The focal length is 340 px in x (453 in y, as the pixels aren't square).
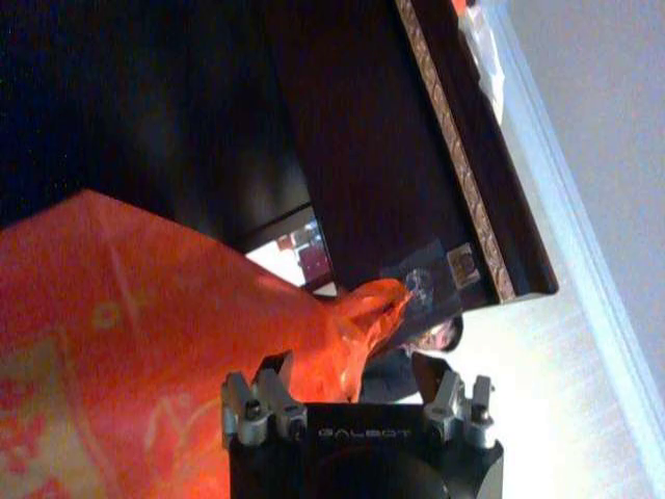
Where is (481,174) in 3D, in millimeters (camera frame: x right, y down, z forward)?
(134, -53, 310)

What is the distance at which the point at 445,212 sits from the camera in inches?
13.06

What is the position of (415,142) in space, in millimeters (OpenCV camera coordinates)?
(83, -85, 355)

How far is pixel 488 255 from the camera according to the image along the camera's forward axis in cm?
30.3

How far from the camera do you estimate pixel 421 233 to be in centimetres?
33.9

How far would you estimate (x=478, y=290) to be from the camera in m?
0.308

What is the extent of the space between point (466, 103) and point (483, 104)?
0.052ft

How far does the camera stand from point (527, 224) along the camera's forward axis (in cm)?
29.6

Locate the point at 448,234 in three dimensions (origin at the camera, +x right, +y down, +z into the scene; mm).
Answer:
(108, -12, 327)

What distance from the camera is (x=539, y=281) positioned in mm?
287

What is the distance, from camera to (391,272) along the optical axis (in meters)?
0.327

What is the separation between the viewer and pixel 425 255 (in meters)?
0.332

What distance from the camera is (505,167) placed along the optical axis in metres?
0.304
